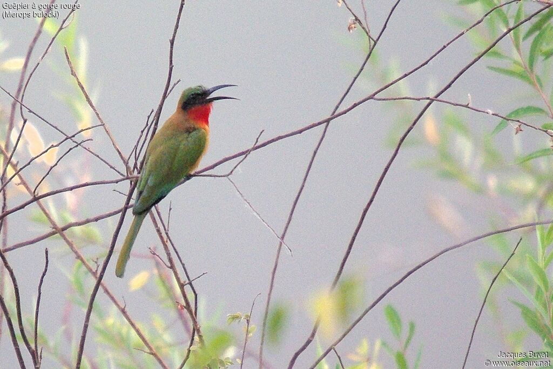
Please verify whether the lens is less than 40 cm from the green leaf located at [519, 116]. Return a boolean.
false

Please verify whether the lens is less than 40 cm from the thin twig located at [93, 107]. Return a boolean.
false

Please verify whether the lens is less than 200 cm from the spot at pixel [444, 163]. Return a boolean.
true

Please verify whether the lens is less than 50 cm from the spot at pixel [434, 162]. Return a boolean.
false

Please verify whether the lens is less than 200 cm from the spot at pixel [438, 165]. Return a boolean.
true

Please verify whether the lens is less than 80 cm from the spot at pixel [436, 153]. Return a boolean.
false

